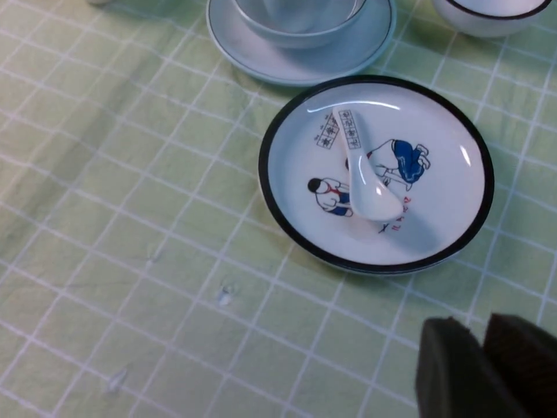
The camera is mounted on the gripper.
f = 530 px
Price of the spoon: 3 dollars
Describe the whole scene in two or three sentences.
A white plate with a black rim sits on a table covered in a pale green checked cloth, with a white spoon lying across the cartoon figures printed on it. Behind it are a bowl on a light-coloured plate and part of another white bowl with a dark rim. Dark, blurry shapes, probably part of the gripper, show in the lower right corner.
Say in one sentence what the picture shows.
The picture shows dishes and a white spoon on a table with a pale green checked covering.
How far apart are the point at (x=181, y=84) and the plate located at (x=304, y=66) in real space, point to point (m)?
0.116 metres
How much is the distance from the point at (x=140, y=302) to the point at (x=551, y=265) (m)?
0.318 metres
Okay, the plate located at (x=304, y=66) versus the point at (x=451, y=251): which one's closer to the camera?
The point at (x=451, y=251)
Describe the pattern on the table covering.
It has a grid of pale lines forming squares on a light green background.
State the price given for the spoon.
The spoon costs 3 dollars.
